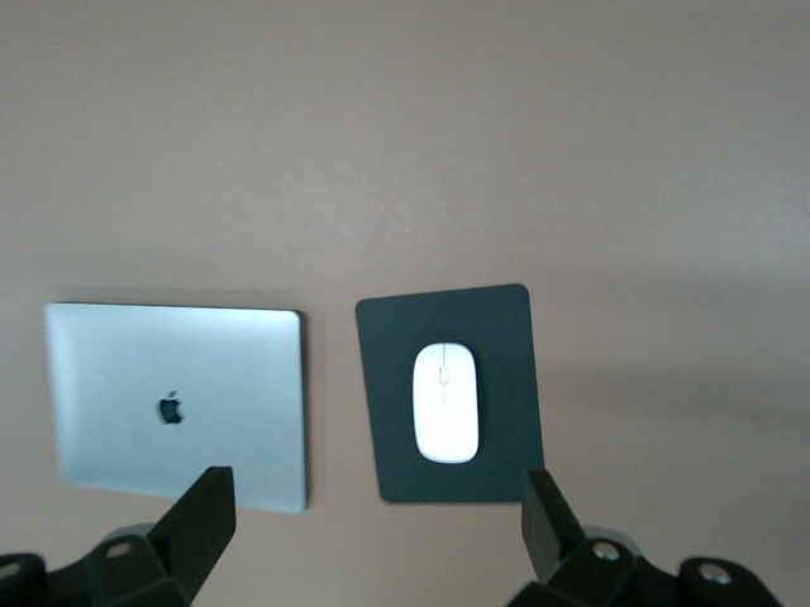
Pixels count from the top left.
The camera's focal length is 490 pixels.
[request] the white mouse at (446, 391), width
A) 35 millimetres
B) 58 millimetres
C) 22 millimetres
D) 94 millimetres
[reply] B) 58 millimetres
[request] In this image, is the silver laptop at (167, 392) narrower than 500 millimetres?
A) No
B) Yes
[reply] B) Yes
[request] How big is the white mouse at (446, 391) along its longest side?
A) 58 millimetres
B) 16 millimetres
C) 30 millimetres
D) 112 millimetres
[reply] D) 112 millimetres
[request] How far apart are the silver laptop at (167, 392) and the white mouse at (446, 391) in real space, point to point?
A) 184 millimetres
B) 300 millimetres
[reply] B) 300 millimetres
